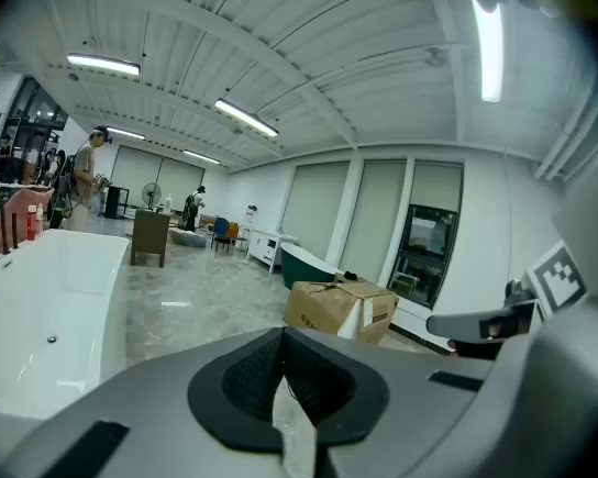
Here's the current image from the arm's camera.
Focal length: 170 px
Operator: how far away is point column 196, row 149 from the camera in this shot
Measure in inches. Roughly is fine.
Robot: 167in
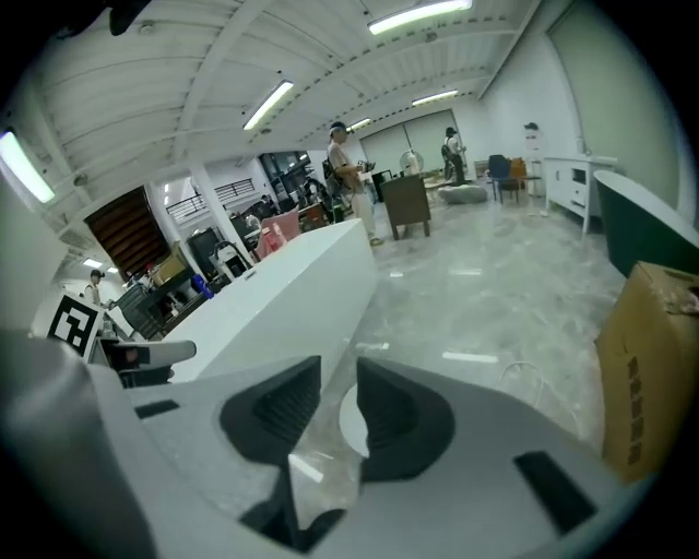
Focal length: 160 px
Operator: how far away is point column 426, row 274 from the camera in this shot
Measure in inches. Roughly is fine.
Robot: 50in
